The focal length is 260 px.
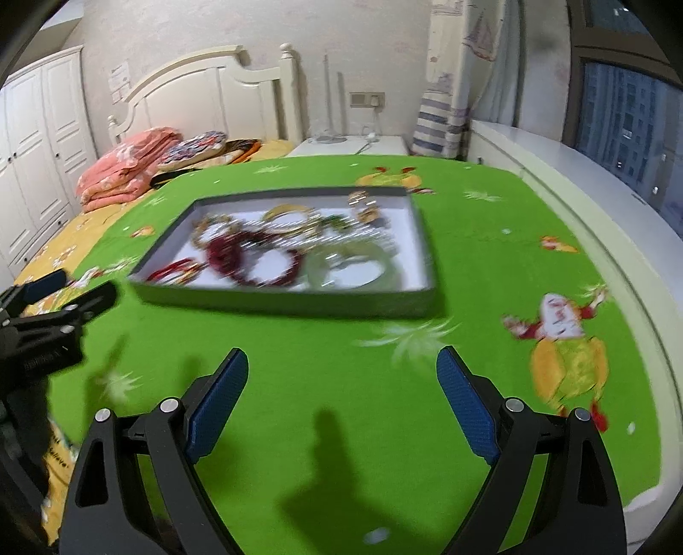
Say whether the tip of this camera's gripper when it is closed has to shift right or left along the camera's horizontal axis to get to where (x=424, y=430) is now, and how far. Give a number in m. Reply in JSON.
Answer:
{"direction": "right", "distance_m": 0.048}

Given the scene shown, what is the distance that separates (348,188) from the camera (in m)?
0.301

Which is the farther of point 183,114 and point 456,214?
point 183,114

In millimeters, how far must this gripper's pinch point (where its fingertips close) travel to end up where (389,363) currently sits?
55

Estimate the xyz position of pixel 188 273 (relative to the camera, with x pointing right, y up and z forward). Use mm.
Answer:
(-164, 10, 244)

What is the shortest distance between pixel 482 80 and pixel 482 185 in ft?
1.781

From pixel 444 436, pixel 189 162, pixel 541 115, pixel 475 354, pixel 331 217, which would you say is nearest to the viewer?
pixel 444 436

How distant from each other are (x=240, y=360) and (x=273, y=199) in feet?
0.856

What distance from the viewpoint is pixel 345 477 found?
4.65 inches

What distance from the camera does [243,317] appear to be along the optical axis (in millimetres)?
206

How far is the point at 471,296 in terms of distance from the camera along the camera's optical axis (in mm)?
207

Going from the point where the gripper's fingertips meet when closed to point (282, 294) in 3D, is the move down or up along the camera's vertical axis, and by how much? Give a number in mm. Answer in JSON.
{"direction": "up", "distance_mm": 28}

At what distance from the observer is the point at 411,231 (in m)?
0.257

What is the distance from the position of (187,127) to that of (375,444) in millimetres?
1813

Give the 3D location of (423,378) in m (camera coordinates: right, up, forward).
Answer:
(0.053, -0.064, 0.160)

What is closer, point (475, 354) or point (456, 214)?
point (475, 354)

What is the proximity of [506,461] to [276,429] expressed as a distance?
0.442ft

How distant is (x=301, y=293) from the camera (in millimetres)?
184

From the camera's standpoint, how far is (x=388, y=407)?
149 mm

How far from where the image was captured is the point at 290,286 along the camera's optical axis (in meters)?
0.225

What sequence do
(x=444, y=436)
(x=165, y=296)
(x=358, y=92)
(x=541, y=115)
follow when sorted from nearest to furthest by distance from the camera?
(x=444, y=436), (x=165, y=296), (x=541, y=115), (x=358, y=92)

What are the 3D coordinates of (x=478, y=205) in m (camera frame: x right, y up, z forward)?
(0.189, 0.108, 0.323)

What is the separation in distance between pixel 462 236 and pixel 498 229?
0.200 ft

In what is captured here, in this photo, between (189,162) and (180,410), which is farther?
(189,162)

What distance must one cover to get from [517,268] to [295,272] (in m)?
0.220

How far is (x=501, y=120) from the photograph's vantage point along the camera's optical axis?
65.8 cm

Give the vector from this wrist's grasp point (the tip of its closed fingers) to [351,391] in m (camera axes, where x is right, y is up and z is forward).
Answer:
(0.004, -0.033, 0.029)
